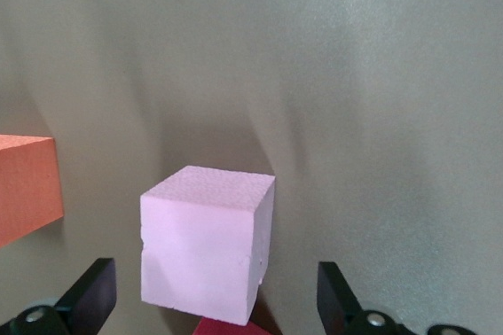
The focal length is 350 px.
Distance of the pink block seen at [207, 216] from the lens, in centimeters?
16.5 cm
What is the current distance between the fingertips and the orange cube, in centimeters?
15.4 cm
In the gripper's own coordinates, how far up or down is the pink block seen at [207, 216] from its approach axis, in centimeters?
up by 3.0 cm
